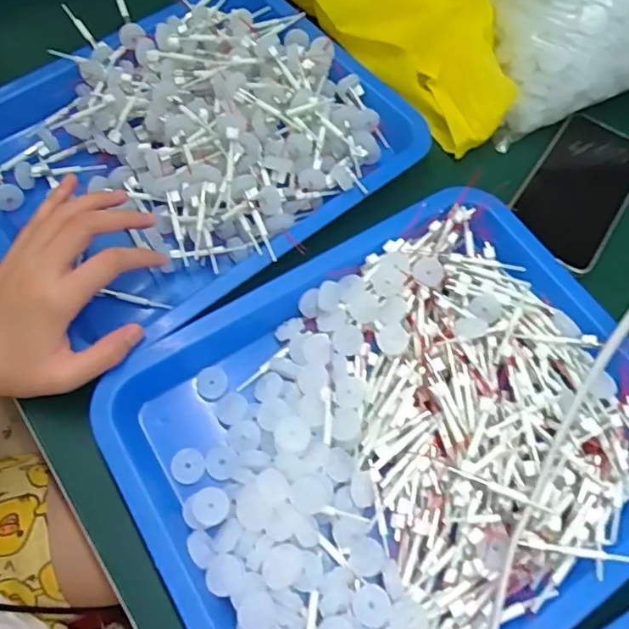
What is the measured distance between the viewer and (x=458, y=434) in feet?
1.213

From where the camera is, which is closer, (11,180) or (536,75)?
(11,180)

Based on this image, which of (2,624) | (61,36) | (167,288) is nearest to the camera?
(167,288)

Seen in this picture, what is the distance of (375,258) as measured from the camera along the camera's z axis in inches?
16.51

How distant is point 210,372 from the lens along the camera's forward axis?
1.285ft

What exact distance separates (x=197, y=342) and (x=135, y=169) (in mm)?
160

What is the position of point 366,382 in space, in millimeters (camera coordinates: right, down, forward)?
(35, 46, 395)

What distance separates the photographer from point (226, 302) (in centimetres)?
38.8

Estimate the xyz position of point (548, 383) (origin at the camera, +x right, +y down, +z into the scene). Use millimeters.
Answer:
(156, 46, 395)

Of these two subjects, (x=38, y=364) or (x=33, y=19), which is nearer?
(x=38, y=364)

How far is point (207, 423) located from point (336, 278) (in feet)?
0.439

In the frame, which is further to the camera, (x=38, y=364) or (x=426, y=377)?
(x=426, y=377)

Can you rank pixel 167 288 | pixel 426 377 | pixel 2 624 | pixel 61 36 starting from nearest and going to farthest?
pixel 426 377 → pixel 167 288 → pixel 2 624 → pixel 61 36

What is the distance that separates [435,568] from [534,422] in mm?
108

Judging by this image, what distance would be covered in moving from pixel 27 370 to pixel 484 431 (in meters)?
0.282

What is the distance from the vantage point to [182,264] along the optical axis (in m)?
0.421

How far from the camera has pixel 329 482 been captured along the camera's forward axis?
351mm

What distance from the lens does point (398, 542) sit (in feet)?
1.175

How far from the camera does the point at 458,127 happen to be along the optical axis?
0.488m

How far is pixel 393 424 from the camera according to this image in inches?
14.90

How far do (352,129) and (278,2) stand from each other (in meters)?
0.154

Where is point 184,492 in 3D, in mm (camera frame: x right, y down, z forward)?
(-81, 111, 360)

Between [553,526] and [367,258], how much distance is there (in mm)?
205
